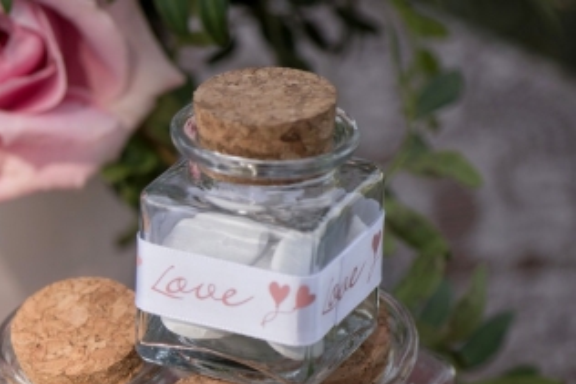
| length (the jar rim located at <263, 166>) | 3.4 centimeters |
